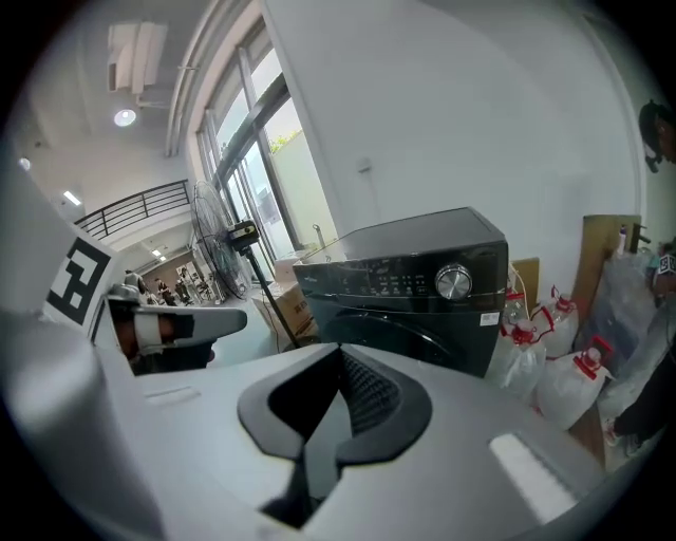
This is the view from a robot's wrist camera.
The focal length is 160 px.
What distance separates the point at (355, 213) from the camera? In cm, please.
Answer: Approximately 113.0 centimeters.
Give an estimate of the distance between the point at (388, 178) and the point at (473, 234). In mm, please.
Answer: Approximately 803 millimeters.
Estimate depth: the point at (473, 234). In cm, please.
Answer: Approximately 25.6 centimeters.
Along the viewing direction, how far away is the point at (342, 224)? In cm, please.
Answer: Approximately 122.7 centimeters.
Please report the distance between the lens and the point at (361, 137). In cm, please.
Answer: Approximately 85.8 centimeters.
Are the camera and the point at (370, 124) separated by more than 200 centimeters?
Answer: No.
